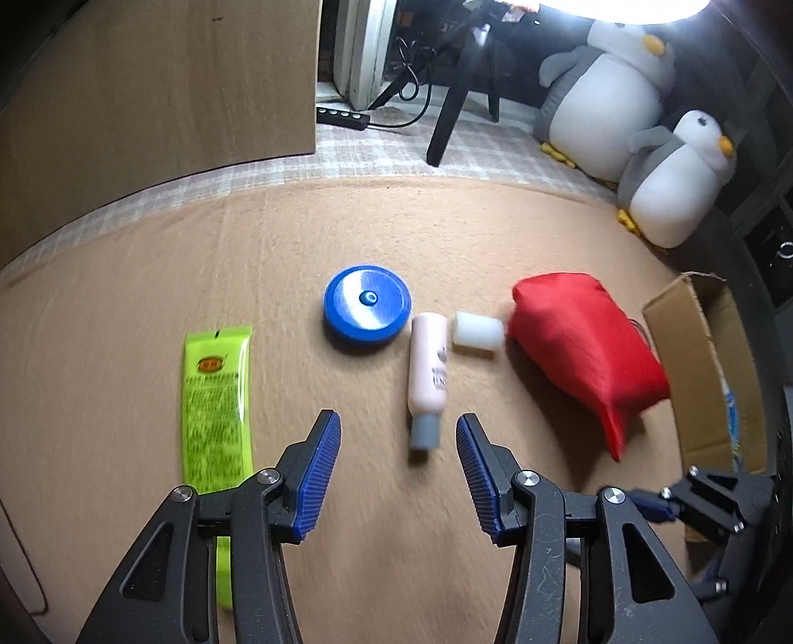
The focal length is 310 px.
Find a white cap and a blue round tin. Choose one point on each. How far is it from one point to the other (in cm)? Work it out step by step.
White cap: pixel (478, 332), depth: about 17.7 cm
Blue round tin: pixel (367, 309), depth: about 16.9 cm
Offset across the image: about 6.5 cm
Depth offset = 17.7 - 16.9 = 0.8 cm
Distance = sqrt(offset across the image^2 + depth offset^2) = sqrt(6.5^2 + 0.8^2) = 6.5 cm
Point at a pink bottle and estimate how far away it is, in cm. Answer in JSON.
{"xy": [428, 368], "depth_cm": 15.5}
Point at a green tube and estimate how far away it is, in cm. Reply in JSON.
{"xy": [217, 402], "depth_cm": 13.8}
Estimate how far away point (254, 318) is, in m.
0.17
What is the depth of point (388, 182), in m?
0.23
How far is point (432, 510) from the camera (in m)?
0.14
